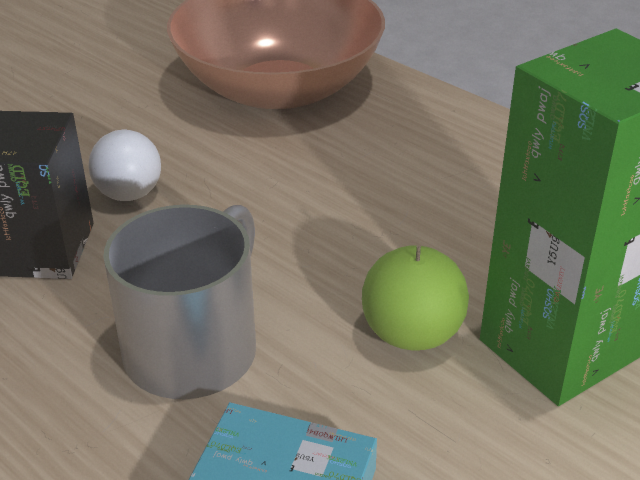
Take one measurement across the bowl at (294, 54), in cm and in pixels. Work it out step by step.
True size: about 15.8 cm
Opposite edges: (178, 54), (372, 54)
Apparent size = 372 - 178 = 194 px
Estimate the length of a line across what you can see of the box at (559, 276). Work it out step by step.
True size: about 20.5 cm
Opposite edges: (559, 50), (559, 405)
Apparent size = 405 - 50 = 355 px
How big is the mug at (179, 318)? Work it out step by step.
True size: about 11.5 cm
Opposite edges: (179, 205), (180, 398)
Apparent size = sqrt((180 - 179)^2 + (398 - 205)^2) = 193 px
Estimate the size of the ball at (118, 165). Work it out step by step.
True size: about 5.1 cm
Opposite edges: (89, 165), (160, 165)
Apparent size = 160 - 89 = 71 px
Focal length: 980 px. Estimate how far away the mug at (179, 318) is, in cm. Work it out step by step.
Depth = focal length * true size / apparent size = 980 * 11.5 / 193 = 58.4 cm
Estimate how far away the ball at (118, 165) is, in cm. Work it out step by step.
Depth = focal length * true size / apparent size = 980 * 5.1 / 71 = 70.4 cm
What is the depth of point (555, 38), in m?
2.860
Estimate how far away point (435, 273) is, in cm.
57.9
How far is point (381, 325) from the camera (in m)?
0.586
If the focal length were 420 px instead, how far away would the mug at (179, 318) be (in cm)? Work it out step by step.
Depth = focal length * true size / apparent size = 420 * 11.5 / 193 = 25.0 cm
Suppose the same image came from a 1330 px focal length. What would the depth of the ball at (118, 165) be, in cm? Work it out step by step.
Depth = focal length * true size / apparent size = 1330 * 5.1 / 71 = 95.5 cm
